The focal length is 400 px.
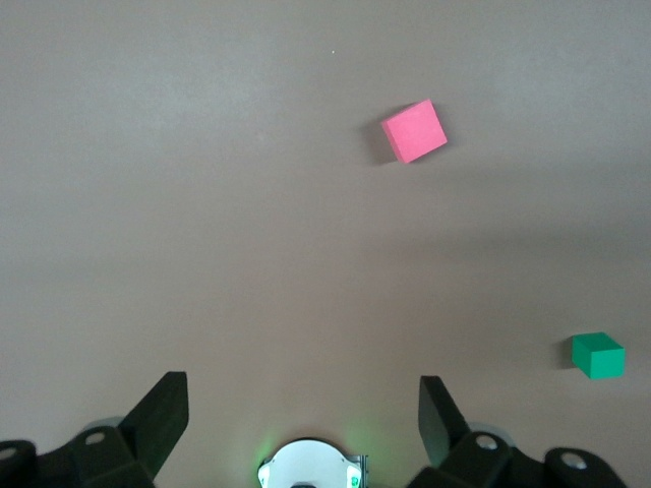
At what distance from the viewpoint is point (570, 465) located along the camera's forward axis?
0.306ft

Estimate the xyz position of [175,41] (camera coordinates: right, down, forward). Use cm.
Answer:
(-20.4, -27.6, 52.1)

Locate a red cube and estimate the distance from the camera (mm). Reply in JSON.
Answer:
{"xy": [415, 130], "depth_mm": 494}

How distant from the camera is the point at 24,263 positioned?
2.024 ft

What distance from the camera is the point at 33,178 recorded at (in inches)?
22.74

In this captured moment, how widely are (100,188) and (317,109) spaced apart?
342 mm

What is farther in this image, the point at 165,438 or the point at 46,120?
the point at 46,120

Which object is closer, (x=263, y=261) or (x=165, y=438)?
(x=165, y=438)

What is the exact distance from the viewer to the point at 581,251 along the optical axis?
59.5 cm

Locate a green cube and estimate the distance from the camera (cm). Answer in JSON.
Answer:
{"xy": [597, 355], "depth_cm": 59.2}

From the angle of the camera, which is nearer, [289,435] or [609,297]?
[609,297]

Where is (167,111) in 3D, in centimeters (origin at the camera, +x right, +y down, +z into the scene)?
(-22.5, -19.1, 54.7)

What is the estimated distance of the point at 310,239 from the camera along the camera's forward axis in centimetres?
59.7

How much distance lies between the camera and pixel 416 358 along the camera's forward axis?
2.142 feet

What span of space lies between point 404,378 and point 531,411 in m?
0.23

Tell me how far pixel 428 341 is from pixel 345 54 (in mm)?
450

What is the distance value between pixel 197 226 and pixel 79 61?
10.59 inches

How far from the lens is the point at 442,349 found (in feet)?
2.12

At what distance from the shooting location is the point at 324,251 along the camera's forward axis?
0.60 metres
